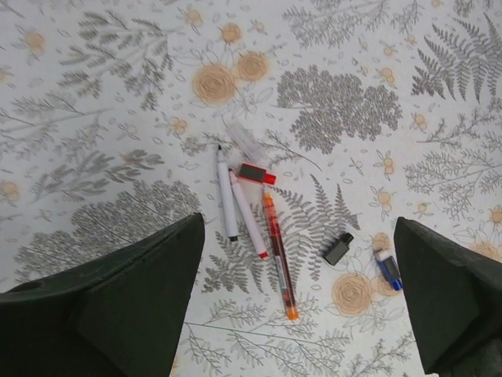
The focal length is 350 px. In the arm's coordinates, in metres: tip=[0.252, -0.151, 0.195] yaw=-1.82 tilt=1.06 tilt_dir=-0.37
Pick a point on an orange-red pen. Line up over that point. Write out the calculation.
Orange-red pen: pixel (273, 222)
Going straight down, the gripper lands at: (257, 235)
Gap right in the image ≈ 0.015 m
Gap up in the image ≈ 0.012 m
Image right, in the arm's axes = (cos(yaw), sin(yaw)) = (cos(-1.82), sin(-1.82)) = (-0.247, -0.969)
Image up, in the arm's axes = (-sin(yaw), cos(yaw)) = (0.969, -0.247)
Move = gap right × image right + gap up × image up = 0.015 × (-0.247, -0.969) + 0.012 × (0.969, -0.247) = (0.008, -0.017) m
Target = tip + move = (0.252, -0.151) + (0.008, -0.017) = (0.260, -0.168) m
Length of the move = √(0.008² + (-0.017)²) = 0.019 m
Lined up before moving (within 0.02 m)? 0.019 < 0.02, so yes
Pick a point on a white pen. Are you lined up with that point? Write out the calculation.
White pen: pixel (251, 224)
Going straight down, the gripper lands at: (257, 235)
Gap right in the image ≈ -0.006 m
Gap up in the image ≈ 0.010 m
Image right, in the arm's axes = (cos(yaw), sin(yaw)) = (cos(-1.82), sin(-1.82)) = (-0.247, -0.969)
Image up, in the arm's axes = (-sin(yaw), cos(yaw)) = (0.969, -0.247)
Move = gap right × image right + gap up × image up = -0.006 × (-0.247, -0.969) + 0.010 × (0.969, -0.247) = (0.011, 0.003) m
Target = tip + move = (0.252, -0.151) + (0.011, 0.003) = (0.263, -0.148) m
Length of the move = √(0.011² + 0.003²) = 0.011 m
Lined up (within 0.02 m)? 0.011 < 0.02, so yes
